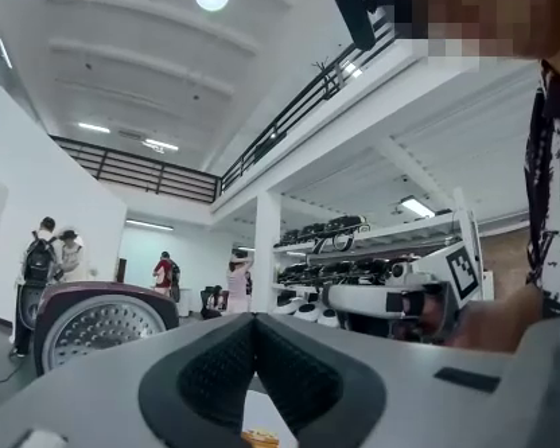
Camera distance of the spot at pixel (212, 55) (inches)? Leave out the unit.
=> 156.2
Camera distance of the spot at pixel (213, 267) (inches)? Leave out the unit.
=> 218.2
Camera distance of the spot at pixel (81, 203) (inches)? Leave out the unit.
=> 80.3
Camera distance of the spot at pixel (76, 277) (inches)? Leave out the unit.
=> 72.5
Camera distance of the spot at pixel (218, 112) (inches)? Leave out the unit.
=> 223.6
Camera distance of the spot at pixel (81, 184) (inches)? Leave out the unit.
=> 81.0
